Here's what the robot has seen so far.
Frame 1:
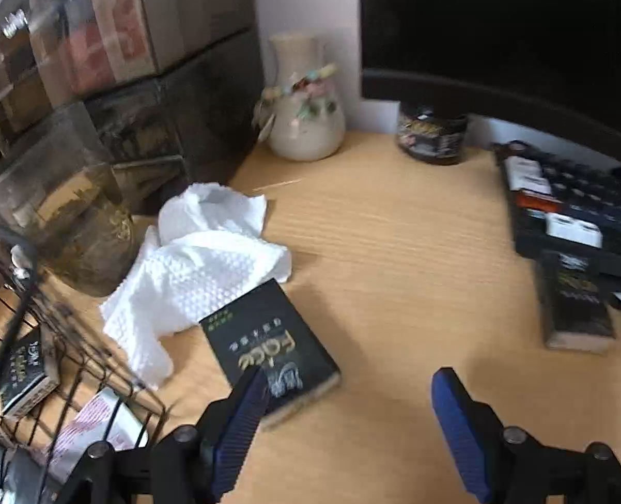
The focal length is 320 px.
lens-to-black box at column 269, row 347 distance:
14.0 centimeters
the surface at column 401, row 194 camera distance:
23.1 centimeters
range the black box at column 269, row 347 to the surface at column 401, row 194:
15.4 centimeters
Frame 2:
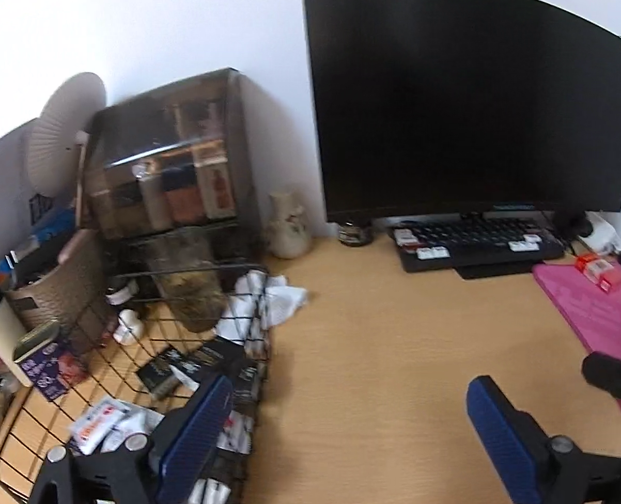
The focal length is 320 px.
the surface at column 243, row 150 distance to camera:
46.8 centimeters
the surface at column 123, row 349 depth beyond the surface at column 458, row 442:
15.0 centimeters
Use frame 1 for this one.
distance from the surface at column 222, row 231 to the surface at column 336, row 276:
7.4 centimeters
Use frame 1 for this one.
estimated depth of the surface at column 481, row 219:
20.8 centimeters
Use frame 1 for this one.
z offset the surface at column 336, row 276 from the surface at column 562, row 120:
8.5 centimeters
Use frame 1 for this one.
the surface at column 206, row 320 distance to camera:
15.4 centimeters
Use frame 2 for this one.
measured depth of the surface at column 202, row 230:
38.7 centimeters
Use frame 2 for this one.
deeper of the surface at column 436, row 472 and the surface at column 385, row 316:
the surface at column 385, row 316
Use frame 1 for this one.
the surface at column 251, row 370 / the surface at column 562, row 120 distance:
17.3 centimeters
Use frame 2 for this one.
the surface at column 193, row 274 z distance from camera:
35.7 centimeters
